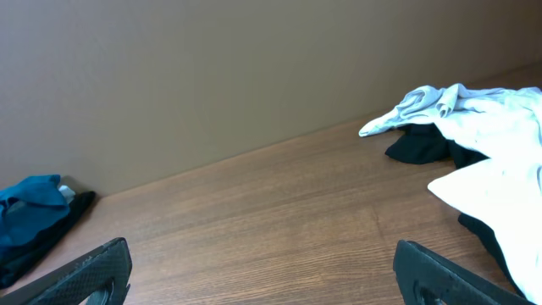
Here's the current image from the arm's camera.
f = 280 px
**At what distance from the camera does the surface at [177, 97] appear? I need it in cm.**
58.4 centimetres

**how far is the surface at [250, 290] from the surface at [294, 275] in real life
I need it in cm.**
5.3 centimetres

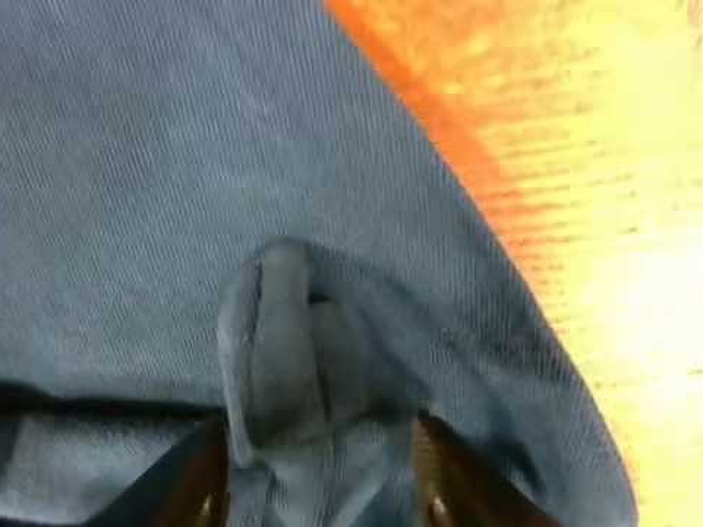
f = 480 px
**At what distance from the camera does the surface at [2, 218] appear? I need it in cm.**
10.7 centimetres

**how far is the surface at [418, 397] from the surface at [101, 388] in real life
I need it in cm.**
8.4 centimetres

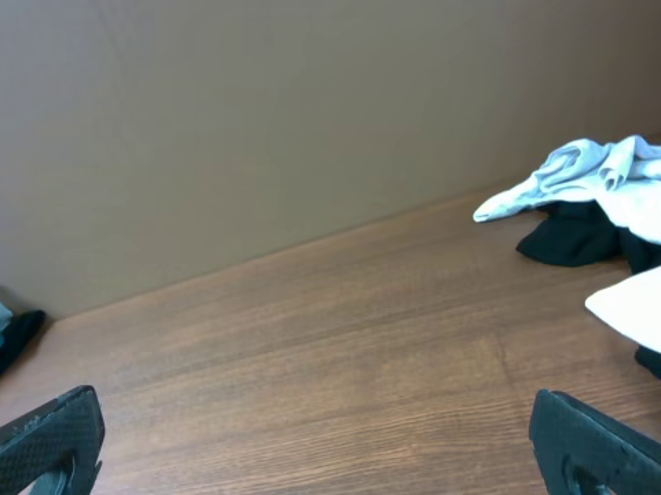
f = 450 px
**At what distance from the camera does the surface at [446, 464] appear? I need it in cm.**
27.8 centimetres

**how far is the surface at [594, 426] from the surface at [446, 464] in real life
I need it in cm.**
23.0 centimetres

